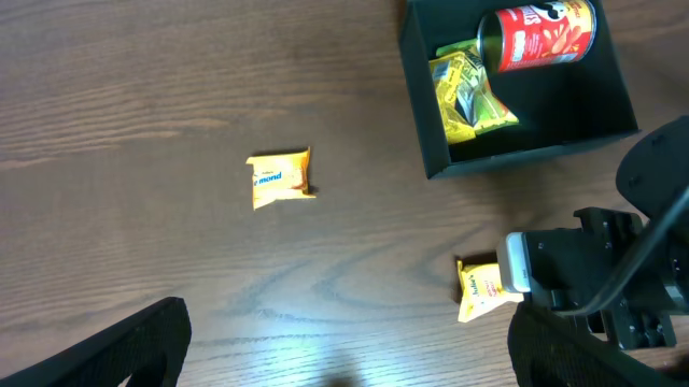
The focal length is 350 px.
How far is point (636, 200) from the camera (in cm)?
18.2
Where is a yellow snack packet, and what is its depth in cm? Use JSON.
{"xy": [281, 183], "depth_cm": 39.1}
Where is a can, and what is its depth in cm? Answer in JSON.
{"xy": [536, 36], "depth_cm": 36.6}
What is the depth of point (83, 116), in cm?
42.9
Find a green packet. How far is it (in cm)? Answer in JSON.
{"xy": [465, 96], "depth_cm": 40.2}
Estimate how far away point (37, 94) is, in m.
0.43
